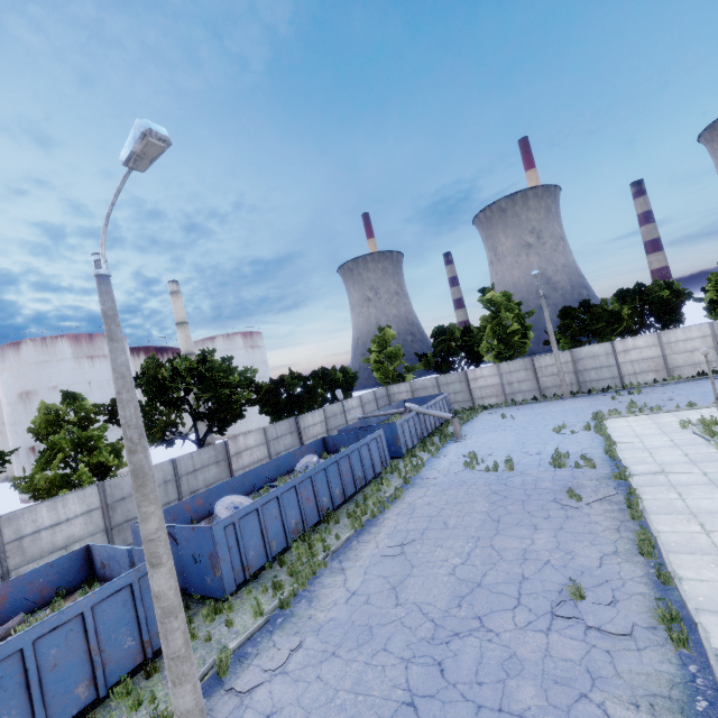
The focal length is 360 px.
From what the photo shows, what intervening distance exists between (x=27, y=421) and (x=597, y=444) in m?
51.4

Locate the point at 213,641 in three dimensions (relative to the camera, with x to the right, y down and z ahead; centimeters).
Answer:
(-362, 703, 895)

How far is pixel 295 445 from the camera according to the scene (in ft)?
80.1

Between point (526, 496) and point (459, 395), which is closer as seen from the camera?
point (526, 496)

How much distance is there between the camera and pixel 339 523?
14383 millimetres

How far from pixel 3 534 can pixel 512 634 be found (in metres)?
15.5

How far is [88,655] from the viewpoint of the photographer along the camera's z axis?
24.9 feet

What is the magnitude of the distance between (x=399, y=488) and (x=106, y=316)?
13272mm

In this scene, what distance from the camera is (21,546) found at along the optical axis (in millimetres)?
12117

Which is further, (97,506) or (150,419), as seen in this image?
(150,419)

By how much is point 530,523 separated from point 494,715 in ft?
20.8

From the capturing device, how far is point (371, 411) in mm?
34312

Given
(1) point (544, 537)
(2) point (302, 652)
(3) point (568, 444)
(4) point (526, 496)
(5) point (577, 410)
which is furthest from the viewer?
(5) point (577, 410)

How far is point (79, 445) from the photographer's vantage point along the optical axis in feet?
58.7

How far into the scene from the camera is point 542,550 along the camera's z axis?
9.60m

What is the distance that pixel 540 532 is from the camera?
413 inches

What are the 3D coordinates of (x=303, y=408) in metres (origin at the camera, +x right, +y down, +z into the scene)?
(-4.27, 3.84, 27.61)

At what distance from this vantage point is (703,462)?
492 inches

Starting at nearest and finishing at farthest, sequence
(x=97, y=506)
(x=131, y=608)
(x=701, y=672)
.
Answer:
(x=701, y=672), (x=131, y=608), (x=97, y=506)

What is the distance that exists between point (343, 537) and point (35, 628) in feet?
26.9

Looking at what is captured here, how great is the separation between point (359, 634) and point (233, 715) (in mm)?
2744

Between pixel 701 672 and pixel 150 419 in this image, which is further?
pixel 150 419

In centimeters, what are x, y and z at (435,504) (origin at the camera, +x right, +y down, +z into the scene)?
(303, 573, 1415)
